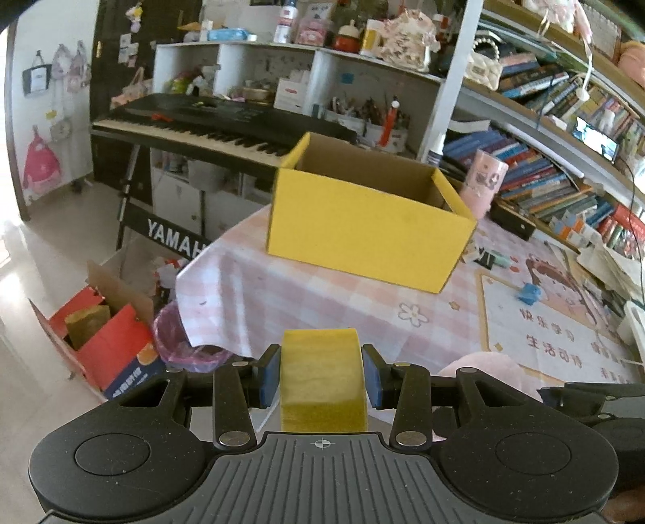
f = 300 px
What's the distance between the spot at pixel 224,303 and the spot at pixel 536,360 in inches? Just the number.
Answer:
18.0
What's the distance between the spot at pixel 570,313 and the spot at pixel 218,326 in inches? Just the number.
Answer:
26.0
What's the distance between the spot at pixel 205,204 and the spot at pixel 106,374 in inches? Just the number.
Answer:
32.1
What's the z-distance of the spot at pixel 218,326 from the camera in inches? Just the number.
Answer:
18.4
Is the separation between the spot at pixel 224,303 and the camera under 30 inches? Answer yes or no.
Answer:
yes
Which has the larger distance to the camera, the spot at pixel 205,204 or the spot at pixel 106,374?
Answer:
spot at pixel 205,204
